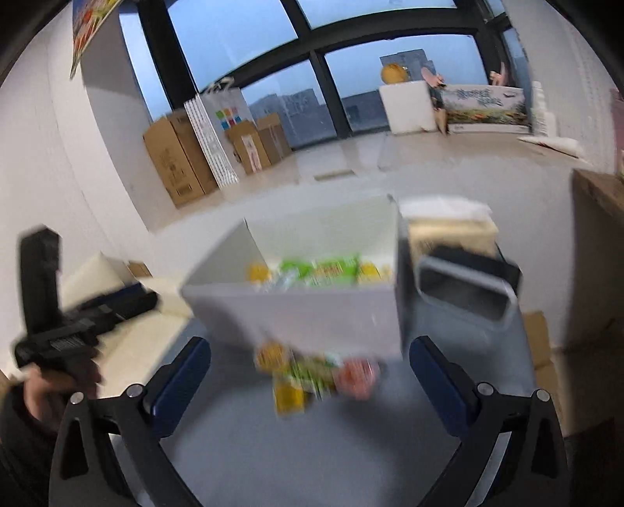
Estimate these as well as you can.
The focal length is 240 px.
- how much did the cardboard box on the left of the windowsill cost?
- can't tell from the photo
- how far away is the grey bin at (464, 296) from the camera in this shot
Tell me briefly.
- Depth: 237 mm.
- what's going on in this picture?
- a gripper is held over a grey-blue table where a white box and a small pile of colorful wrapped packets sit, with a hand holding another device at the left and boxes on a windowsill behind.
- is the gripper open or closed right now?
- it's open
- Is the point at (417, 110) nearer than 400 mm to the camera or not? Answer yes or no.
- no
